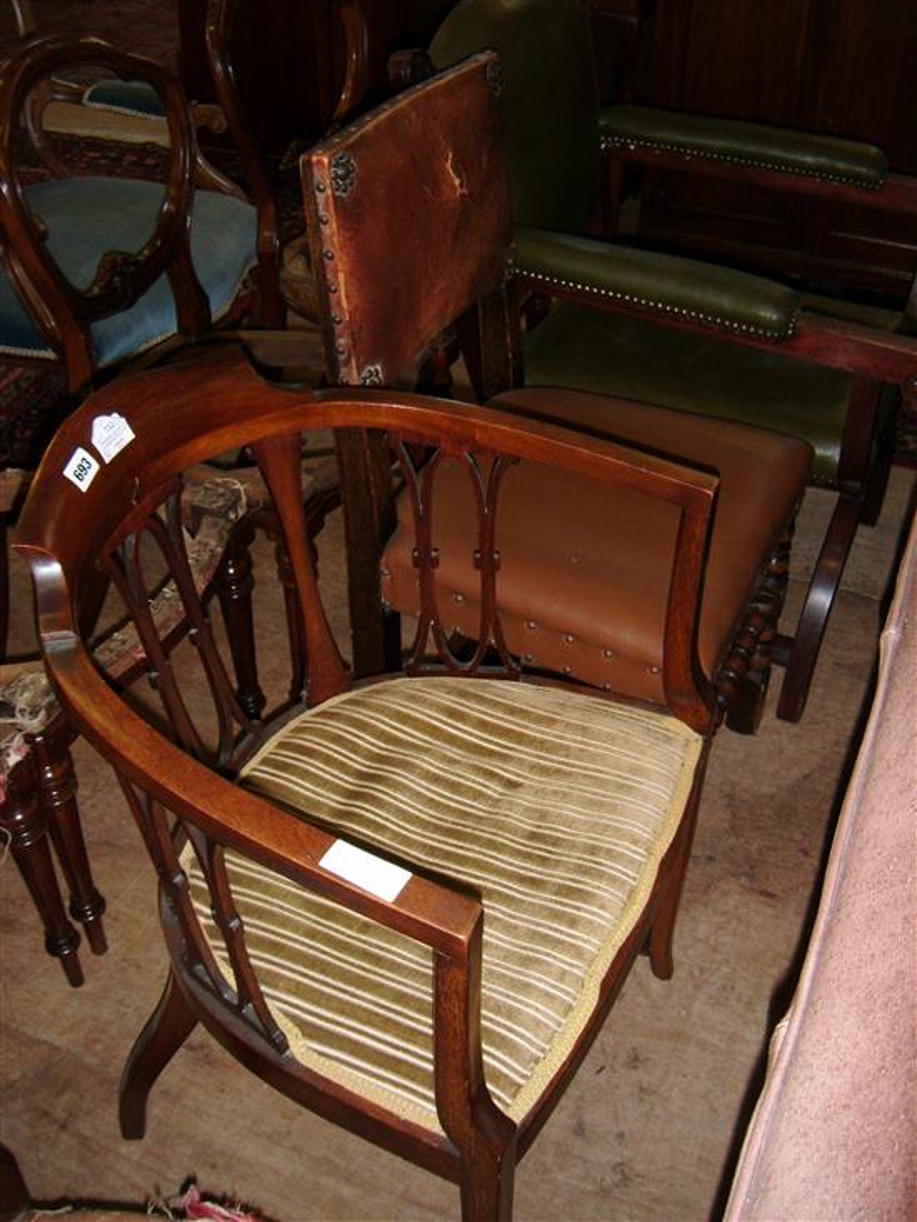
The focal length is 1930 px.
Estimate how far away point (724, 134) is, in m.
2.530
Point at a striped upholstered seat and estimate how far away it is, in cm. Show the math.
Location: (482, 829)
Endpoints: (292, 1039), (637, 709)
Span in pixels = sqrt((637 - 292)^2 + (1039 - 709)^2) = 477 px
Physical span: about 44.4 cm
Depth = focal length * physical span / span in pixels = 1930 * 44.4 / 477 = 179.6 cm
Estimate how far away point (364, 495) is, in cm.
207.2
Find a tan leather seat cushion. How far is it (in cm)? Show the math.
Location: (609, 542)
Endpoints: (389, 602), (802, 485)
Span in pixels = sqrt((802 - 389)^2 + (602 - 485)^2) = 429 px
Physical span: about 46.9 cm
Depth = focal length * physical span / span in pixels = 1930 * 46.9 / 429 = 211.0 cm
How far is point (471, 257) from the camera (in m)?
2.156
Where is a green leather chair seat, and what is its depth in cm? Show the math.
Location: (689, 377)
Endpoints: (529, 334), (842, 417)
Span in pixels = sqrt((842 - 529)^2 + (417 - 334)^2) = 324 px
Physical span: about 41.4 cm
Depth = focal length * physical span / span in pixels = 1930 * 41.4 / 324 = 246.6 cm
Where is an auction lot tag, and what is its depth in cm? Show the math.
Location: (365, 871)
Endpoints: (327, 852), (402, 887)
Span in pixels = sqrt((402 - 327)^2 + (887 - 852)^2) = 83 px
Physical span: about 6.3 cm
Depth = focal length * physical span / span in pixels = 1930 * 6.3 / 83 = 146.5 cm
